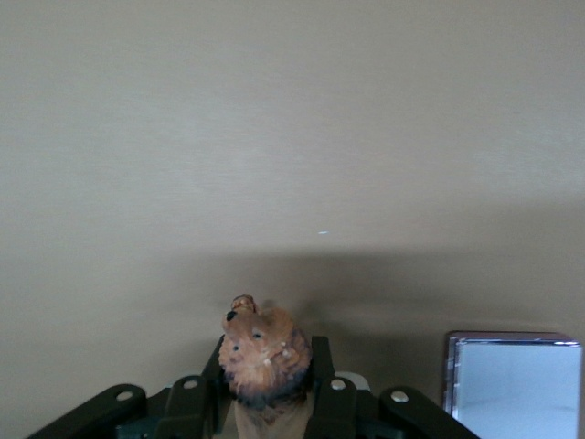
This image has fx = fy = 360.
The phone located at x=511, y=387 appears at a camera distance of 20cm.
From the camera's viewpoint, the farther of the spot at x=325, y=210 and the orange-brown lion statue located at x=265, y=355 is the spot at x=325, y=210.
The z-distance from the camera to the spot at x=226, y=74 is 20cm.
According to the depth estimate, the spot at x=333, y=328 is 21cm from the camera.
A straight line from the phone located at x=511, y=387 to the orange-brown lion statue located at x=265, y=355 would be 17cm long.
